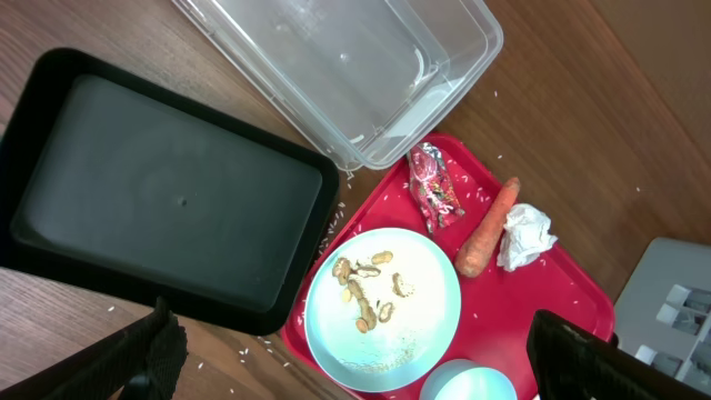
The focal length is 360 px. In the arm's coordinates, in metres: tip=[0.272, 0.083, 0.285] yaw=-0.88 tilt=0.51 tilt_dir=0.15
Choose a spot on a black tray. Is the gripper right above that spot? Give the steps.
Black tray: at (169, 205)
Going straight down, the gripper lands at: (278, 224)
Gap right in the image ≈ -0.105 m
Gap up in the image ≈ 0.021 m
Image right, in the arm's axes = (cos(yaw), sin(yaw)) = (cos(-0.88), sin(-0.88)) = (0.637, -0.771)
Image up, in the arm's axes = (-sin(yaw), cos(yaw)) = (0.771, 0.637)
Move = gap right × image right + gap up × image up = -0.105 × (0.637, -0.771) + 0.021 × (0.771, 0.637) = (-0.051, 0.094) m
New position = tip + move = (0.272, 0.083) + (-0.051, 0.094) = (0.221, 0.177) m
Length of the move = √((-0.051)² + 0.094²) = 0.107 m
Lined up (within 0.02 m)? 0.107 ≥ 0.02, so no
